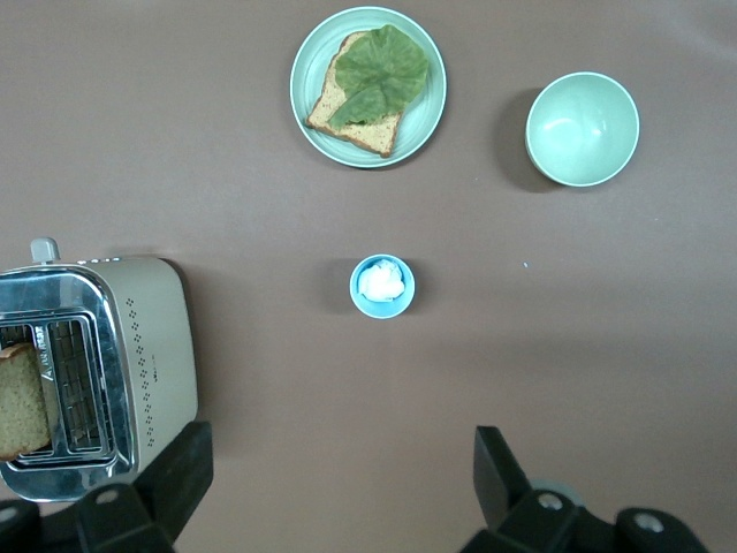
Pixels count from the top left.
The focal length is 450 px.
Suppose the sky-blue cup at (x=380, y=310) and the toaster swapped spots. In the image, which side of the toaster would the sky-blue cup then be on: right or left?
Left
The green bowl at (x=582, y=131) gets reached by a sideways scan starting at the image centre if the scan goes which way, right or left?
Right
